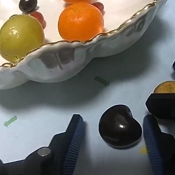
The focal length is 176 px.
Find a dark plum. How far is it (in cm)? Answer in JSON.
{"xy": [120, 130], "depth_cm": 10.5}
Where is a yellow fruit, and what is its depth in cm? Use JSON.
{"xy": [170, 87], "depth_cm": 12.0}
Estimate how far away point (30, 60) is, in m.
0.08
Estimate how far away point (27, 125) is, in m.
0.13
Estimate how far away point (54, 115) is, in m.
0.14
